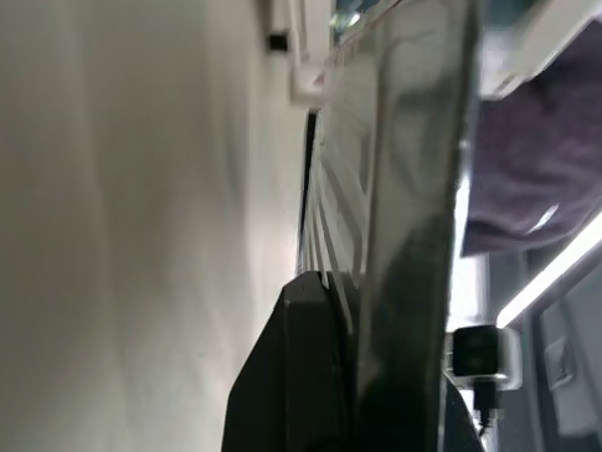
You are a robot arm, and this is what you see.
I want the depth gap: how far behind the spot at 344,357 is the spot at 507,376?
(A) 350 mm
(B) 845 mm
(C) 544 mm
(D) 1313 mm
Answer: A
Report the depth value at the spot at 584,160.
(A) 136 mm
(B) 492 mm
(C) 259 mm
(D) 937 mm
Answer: D
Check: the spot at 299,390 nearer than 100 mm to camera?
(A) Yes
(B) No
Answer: A
